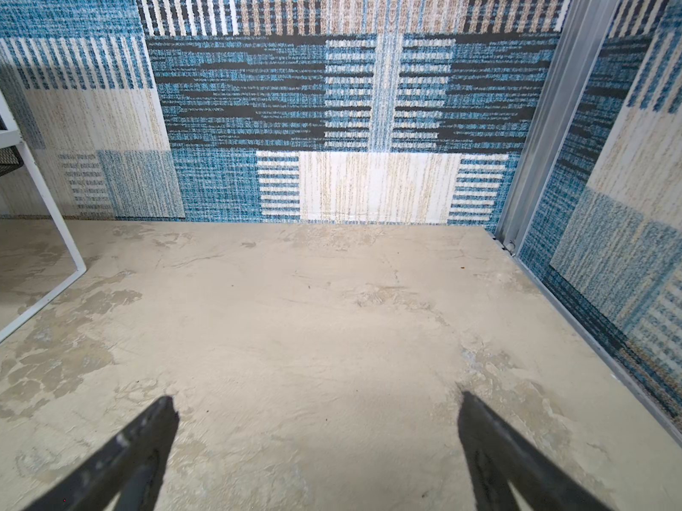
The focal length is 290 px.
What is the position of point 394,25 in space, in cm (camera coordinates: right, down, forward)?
(6.7, -28.1, 37.9)

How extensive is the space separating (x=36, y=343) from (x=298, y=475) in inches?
11.07

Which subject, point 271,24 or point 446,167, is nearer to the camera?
point 271,24

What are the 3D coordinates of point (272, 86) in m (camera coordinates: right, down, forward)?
(-0.102, -0.231, 0.411)

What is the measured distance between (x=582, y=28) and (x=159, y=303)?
1.921 ft

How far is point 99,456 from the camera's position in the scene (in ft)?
0.211

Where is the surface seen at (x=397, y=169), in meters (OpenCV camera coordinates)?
(0.087, -0.129, 0.470)

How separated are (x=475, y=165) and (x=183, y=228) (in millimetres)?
473

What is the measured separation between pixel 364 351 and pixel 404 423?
0.068 meters

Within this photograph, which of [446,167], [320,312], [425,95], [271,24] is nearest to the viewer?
[320,312]

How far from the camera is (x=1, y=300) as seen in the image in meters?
0.298

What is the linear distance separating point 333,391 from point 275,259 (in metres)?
0.198

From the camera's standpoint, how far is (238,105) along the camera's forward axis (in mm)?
421

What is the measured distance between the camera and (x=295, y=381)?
24.6 cm

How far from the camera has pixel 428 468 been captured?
201 millimetres

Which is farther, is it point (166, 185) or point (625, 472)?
point (166, 185)

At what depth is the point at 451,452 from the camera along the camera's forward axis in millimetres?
211

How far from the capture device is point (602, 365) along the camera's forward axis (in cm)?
28.0

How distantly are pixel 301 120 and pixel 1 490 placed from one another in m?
0.454

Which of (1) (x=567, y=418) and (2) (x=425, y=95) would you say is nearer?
(1) (x=567, y=418)

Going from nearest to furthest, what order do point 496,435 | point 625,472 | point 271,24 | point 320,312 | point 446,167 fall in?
1. point 496,435
2. point 625,472
3. point 320,312
4. point 271,24
5. point 446,167

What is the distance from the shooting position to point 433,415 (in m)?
0.231

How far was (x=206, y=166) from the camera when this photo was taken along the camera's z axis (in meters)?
0.462
